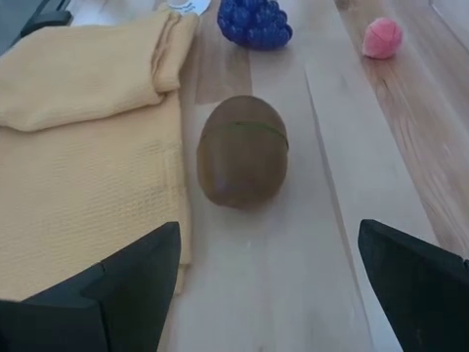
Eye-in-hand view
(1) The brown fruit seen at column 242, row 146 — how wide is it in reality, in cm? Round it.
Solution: About 5 centimetres
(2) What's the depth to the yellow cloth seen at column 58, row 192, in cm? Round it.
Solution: About 21 centimetres
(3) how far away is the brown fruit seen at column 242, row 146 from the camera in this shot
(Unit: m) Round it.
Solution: About 0.16 metres
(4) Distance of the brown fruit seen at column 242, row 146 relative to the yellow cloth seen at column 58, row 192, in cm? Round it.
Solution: About 14 centimetres
